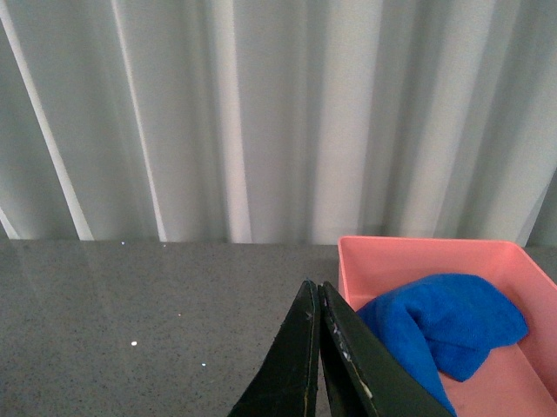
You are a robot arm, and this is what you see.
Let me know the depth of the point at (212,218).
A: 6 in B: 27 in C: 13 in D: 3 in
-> B
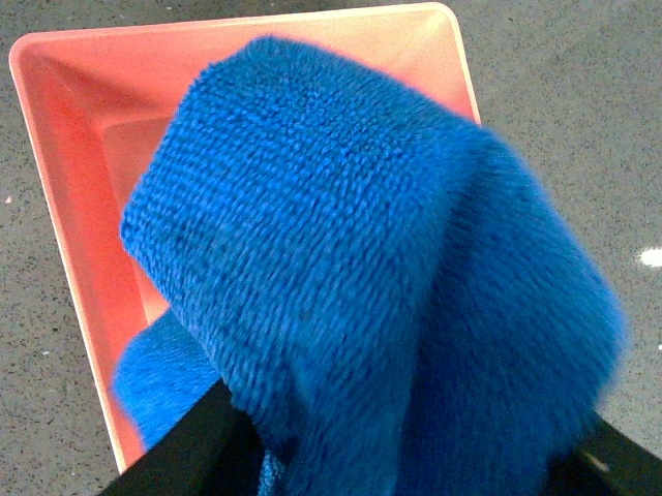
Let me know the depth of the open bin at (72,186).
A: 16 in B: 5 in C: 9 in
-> C
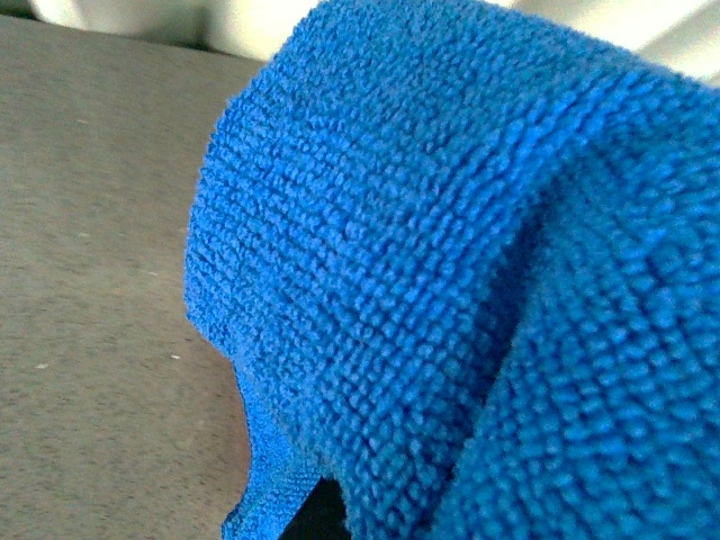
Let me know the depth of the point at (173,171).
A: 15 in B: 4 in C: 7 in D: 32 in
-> A
